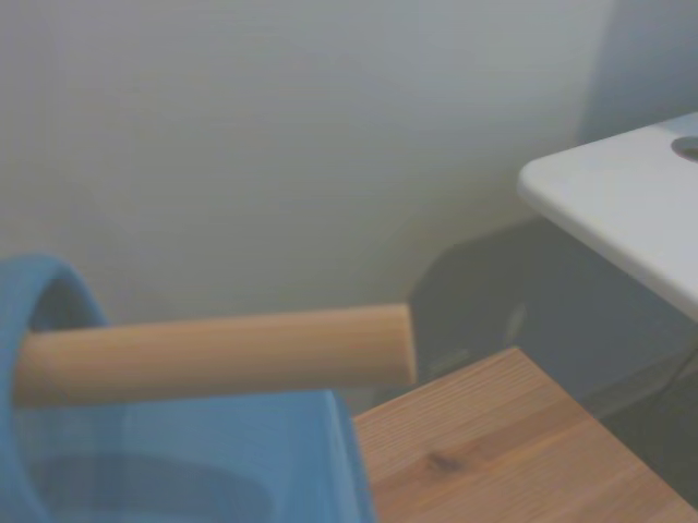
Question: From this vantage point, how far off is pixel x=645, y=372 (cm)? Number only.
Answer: 133.9

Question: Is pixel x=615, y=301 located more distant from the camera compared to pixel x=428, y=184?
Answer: yes

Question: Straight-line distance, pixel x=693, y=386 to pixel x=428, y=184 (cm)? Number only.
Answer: 95.2

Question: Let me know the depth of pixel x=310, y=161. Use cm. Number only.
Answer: 63.8

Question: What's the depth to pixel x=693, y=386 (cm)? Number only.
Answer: 137.9

